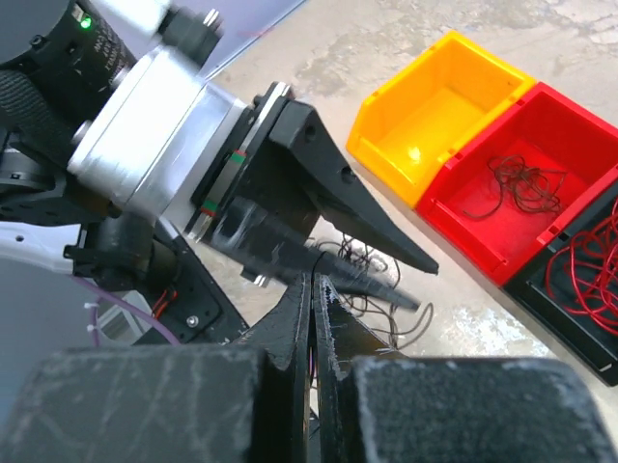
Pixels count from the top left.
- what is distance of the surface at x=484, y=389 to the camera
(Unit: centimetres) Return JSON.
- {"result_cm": 3}
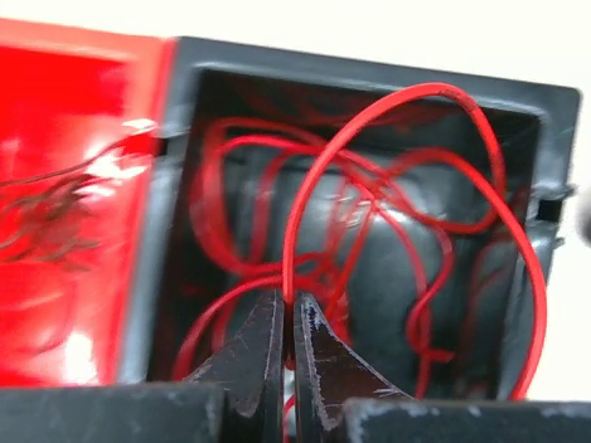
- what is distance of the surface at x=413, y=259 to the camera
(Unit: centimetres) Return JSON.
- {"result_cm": 21}
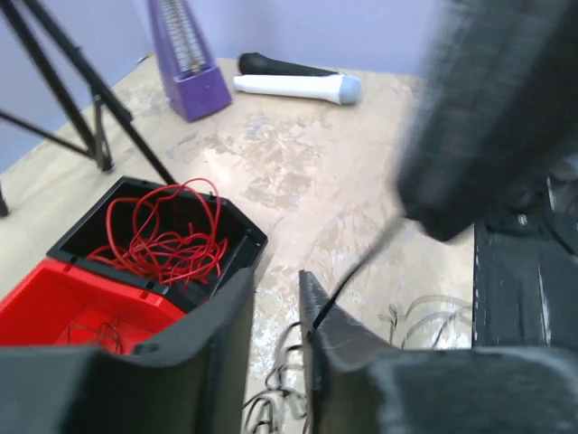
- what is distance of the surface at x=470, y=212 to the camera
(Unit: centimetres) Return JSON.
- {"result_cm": 6}
